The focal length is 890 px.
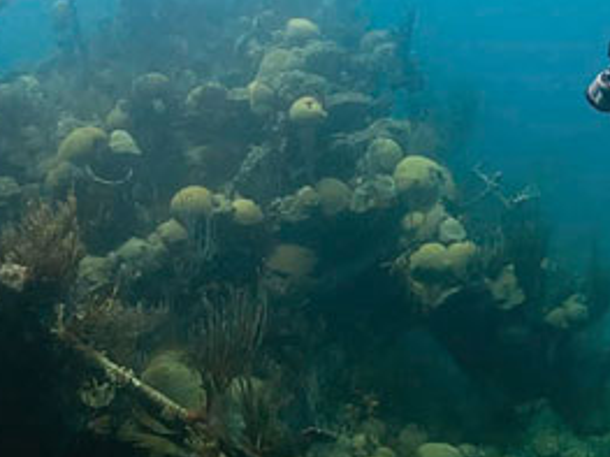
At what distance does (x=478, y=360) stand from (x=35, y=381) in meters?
5.36

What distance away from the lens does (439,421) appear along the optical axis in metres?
8.95

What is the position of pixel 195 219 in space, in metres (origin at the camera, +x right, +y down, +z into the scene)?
(-1.05, -0.09, 9.49)

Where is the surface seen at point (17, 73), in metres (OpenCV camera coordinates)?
(-5.00, -2.78, 17.36)

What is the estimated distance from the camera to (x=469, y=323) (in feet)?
31.6

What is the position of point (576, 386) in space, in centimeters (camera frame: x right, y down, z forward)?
(314, 183, 988)

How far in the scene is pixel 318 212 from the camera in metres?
9.55

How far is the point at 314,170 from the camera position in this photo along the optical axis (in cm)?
1090

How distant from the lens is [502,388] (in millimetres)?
9726

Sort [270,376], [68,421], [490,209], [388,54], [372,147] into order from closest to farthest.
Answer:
[68,421] < [270,376] < [372,147] < [490,209] < [388,54]

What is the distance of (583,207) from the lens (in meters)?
28.0

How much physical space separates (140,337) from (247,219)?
199 centimetres

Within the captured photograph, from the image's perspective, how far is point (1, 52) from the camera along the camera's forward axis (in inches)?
1827

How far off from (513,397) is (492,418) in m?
0.42

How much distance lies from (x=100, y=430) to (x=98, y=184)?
210 inches

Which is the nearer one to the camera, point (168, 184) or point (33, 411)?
point (33, 411)

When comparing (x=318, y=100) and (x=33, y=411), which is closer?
(x=33, y=411)

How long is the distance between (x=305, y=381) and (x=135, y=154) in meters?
4.17

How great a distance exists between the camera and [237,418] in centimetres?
633

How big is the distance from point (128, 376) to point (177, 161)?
7176 mm

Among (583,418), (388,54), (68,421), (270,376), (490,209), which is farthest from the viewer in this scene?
(388,54)

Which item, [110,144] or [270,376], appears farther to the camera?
[110,144]

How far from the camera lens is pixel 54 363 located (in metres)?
5.73
